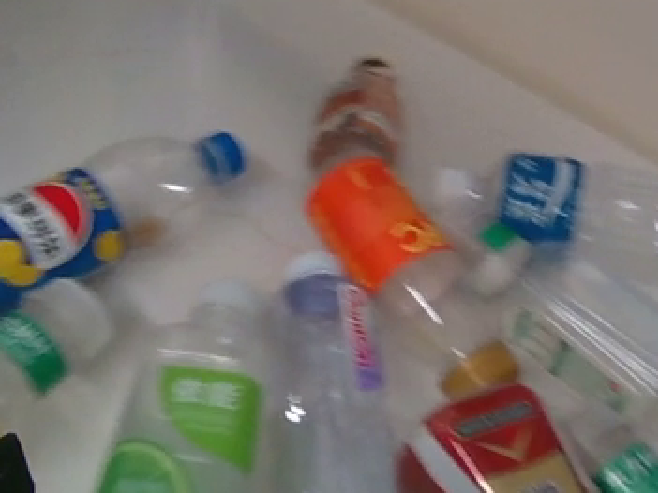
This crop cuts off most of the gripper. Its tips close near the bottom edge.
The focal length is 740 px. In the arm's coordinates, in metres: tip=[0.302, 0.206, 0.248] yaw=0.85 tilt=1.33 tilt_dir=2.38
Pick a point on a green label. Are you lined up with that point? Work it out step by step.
Green label: at (638, 484)
Where the gripper would land if lowered straight down: below the picture
Offset right in the picture ≈ 0.136 m
Offset up in the picture ≈ 0.110 m
Picture right, in the arm's axes = (cos(yaw), sin(yaw)) = (cos(0.85), sin(0.85)) = (0.660, 0.751)
Picture up, in the arm's axes = (-sin(yaw), cos(yaw)) = (-0.751, 0.660)
Move = offset right × picture right + offset up × picture up = 0.136 × (0.660, 0.751) + 0.110 × (-0.751, 0.660) = (0.007, 0.175) m
Goal = tip + move = (0.302, 0.206) + (0.007, 0.175) = (0.309, 0.381) m
Distance to move = √(0.007² + 0.175²) = 0.175 m
Lined up (within 0.02 m)? 0.175 ≥ 0.02, so no
